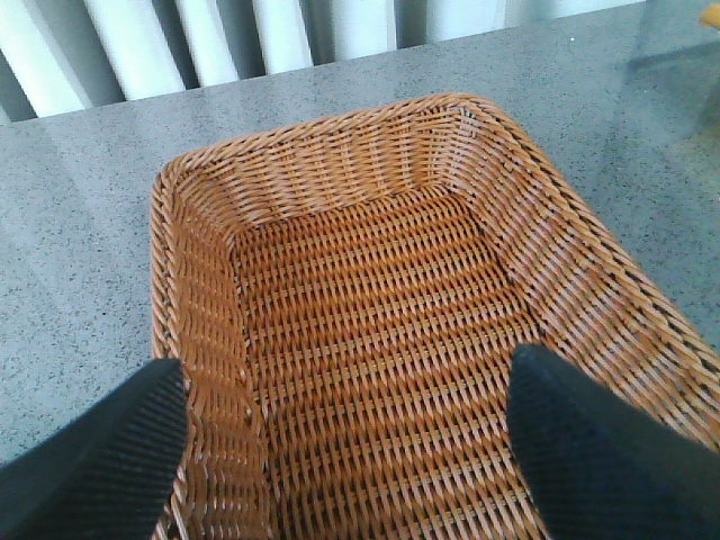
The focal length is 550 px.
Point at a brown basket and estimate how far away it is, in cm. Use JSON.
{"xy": [356, 264], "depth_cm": 37.6}
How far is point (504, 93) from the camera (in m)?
0.531
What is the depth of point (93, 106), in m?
0.569
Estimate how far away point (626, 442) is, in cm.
7.4
